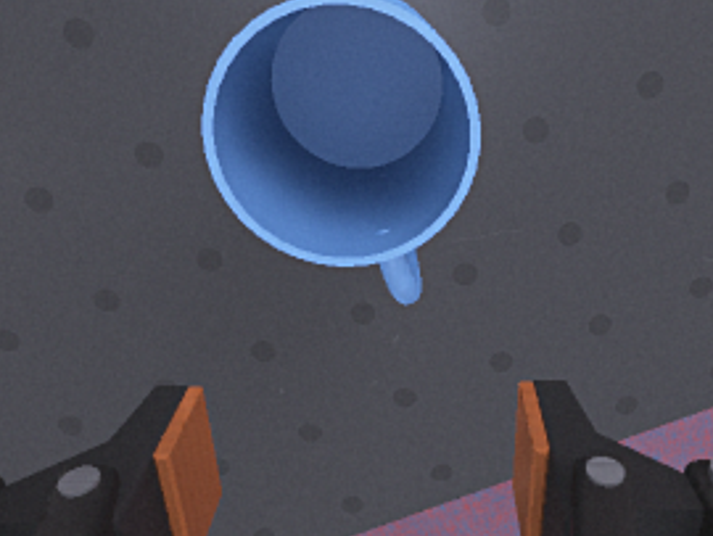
(1) In three-dimensional space, how far apart are the spot at pixel x=423, y=215 and the spot at pixel x=407, y=384? I need it in centimeters.
Solution: About 16.6 centimeters.
(2) Is the mug located at x=344, y=130 nearer the camera than the spot at pixel x=423, y=215 is? Reply YES or NO.
Solution: NO.
(3) Between the spot at pixel x=376, y=360 and the spot at pixel x=302, y=19, what's closest to the camera?
Solution: The spot at pixel x=302, y=19.
(4) Could you estimate how far the spot at pixel x=407, y=384 is from the camera? I need it in centimeters.
Solution: About 37.0 centimeters.
(5) What's the range from the camera to the spot at pixel x=368, y=476? I need it in centimeters.
Solution: About 39.6 centimeters.
(6) What's the distance to the spot at pixel x=347, y=532 from the camera position? I need it in centimeters.
Solution: About 41.3 centimeters.
(7) Would you say the spot at pixel x=574, y=289 lies more than 80 centimeters from where the camera is? Reply YES or NO.
Solution: NO.
